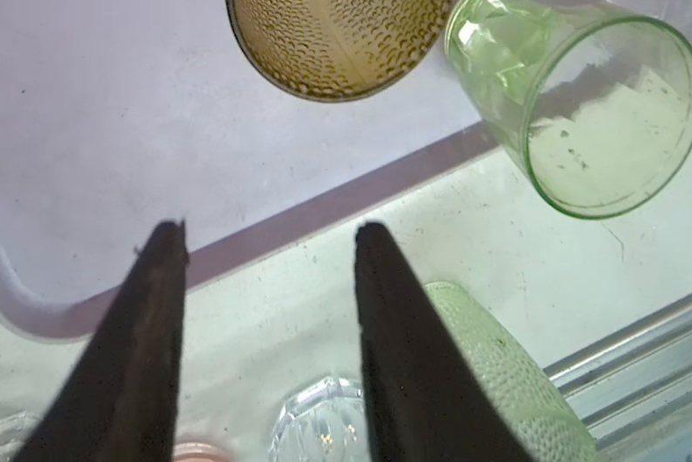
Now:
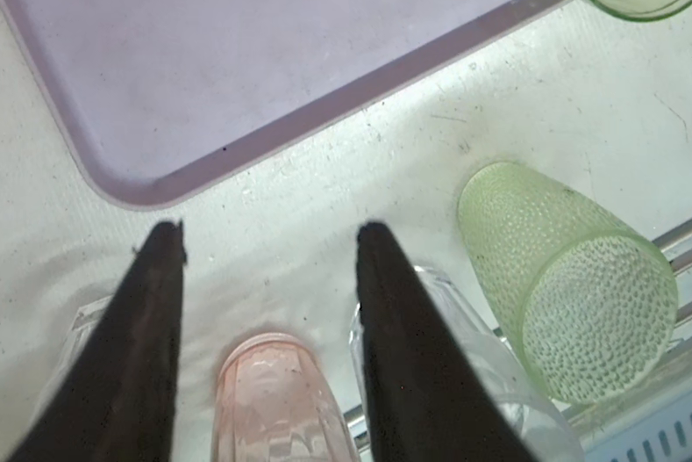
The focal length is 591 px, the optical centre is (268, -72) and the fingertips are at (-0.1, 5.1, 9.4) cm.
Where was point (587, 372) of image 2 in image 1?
out of view
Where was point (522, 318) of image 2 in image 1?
out of view
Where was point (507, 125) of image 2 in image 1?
[446, 247]
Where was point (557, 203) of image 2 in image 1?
[483, 326]
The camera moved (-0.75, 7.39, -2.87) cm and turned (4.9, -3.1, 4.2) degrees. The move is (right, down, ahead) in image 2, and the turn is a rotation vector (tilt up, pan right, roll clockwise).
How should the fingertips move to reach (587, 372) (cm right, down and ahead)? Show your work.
In image 1: out of view, so can't triangulate
Depth ≈ 25.0 cm
Right of the camera ≈ 13.5 cm
Down from the camera ≈ 17.6 cm
Offset = (right, down, depth) - fingertips = (13.5, 17.6, 25.0) - (-0.1, 5.1, 9.4) = (13.6, 12.5, 15.6) cm
Between the fingers? no
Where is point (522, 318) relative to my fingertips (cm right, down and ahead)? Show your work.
In image 1: out of view, so can't triangulate
Depth ≈ 24.0 cm
Right of the camera ≈ 10.3 cm
Down from the camera ≈ 14.8 cm
Offset = (right, down, depth) - fingertips = (10.3, 14.8, 24.0) - (-0.1, 5.1, 9.4) = (10.4, 9.7, 14.6) cm
Between the fingers? no
